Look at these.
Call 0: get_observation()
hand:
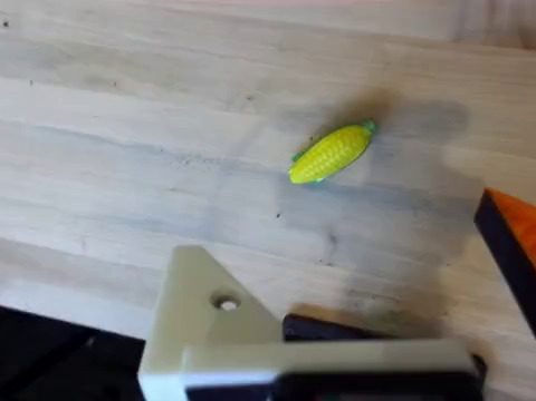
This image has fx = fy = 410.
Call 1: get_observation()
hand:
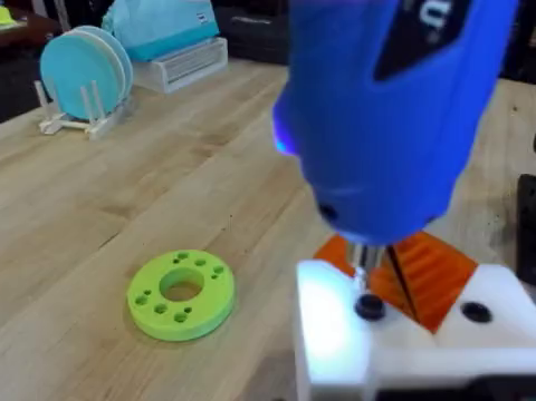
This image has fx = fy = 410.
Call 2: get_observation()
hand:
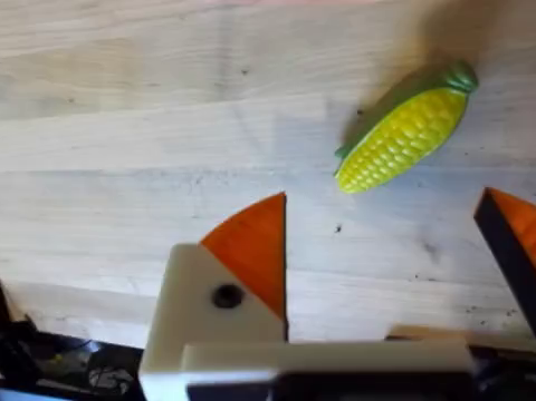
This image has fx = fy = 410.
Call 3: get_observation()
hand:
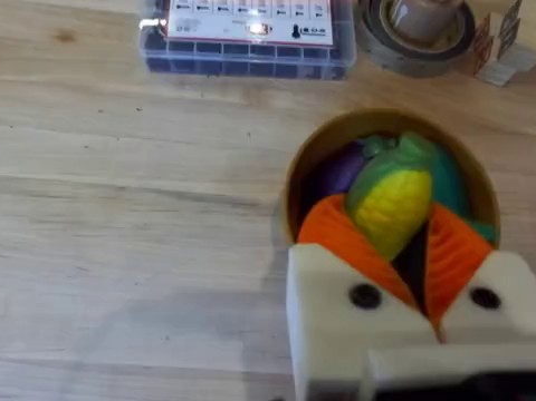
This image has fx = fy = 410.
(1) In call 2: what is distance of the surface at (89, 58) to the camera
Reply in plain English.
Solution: It's 27.2 cm away.
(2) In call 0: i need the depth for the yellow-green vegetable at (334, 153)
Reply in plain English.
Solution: It's 36.6 cm away.
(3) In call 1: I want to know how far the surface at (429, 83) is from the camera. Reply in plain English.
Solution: The camera is 7.1 cm from the surface at (429, 83).
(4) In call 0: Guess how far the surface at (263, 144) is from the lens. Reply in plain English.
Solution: Roughly 40.8 cm.
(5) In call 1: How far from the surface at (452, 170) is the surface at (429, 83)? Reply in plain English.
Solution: Estimated: 2.3 cm.
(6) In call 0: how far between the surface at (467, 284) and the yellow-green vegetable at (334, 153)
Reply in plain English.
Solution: Just about 17.6 cm.
